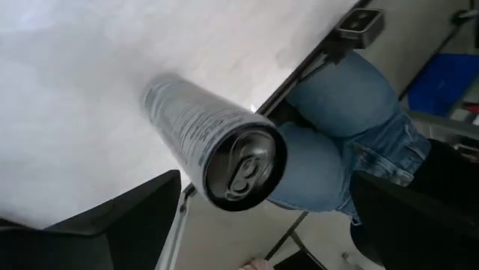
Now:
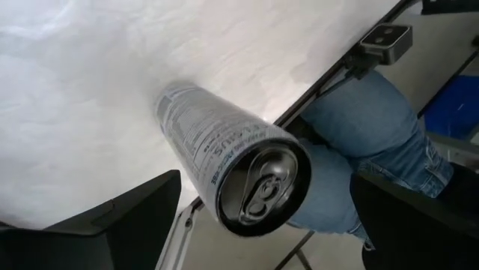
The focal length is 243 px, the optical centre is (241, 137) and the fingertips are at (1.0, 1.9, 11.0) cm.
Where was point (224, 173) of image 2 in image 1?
[208, 156]
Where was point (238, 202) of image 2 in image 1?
[223, 181]
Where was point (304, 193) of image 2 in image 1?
[282, 170]
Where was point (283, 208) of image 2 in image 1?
[264, 184]
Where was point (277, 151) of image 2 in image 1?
[255, 133]
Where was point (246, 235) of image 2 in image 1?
[233, 210]
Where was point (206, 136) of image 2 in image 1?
[192, 125]
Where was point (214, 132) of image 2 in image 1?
[198, 121]
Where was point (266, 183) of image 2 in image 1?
[247, 163]
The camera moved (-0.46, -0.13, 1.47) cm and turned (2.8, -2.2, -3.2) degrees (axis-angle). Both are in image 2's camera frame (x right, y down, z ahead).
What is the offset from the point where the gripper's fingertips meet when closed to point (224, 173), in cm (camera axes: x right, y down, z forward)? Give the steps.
In image 1: (208, 156)
Lens distortion: small
Without the rotation = (208, 156) rotated by (-2.8, 2.2, 3.2) degrees = (216, 166)
Shift in x = 216 - 224 = -8 px, too small to triangulate
Depth by eye: about 10.6 cm
Right of the camera = (x - centre x) * depth / focal length = (224 - 241) * 10.6 / 243 = -0.7 cm
Down from the camera = (y - centre y) * depth / focal length = (173 - 137) * 10.6 / 243 = 1.6 cm
From the fingertips = (right, down, depth) - fingertips = (-0.7, 1.6, 10.6) - (1.0, 1.9, 11.0) = (-1.7, -0.3, -0.4) cm
Between the fingers? yes
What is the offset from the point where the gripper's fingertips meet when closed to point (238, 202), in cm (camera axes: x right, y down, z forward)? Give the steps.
In image 1: (223, 181)
Lens distortion: small, but there's too little parallax to triangulate reliably
Depth by eye: about 11.4 cm
Right of the camera = (x - centre x) * depth / focal length = (238 - 241) * 11.4 / 243 = -0.1 cm
Down from the camera = (y - centre y) * depth / focal length = (202 - 137) * 11.4 / 243 = 3.0 cm
From the fingertips = (right, down, depth) - fingertips = (-0.1, 3.0, 11.4) - (1.0, 1.9, 11.0) = (-1.1, 1.1, 0.4) cm
Between the fingers? maybe
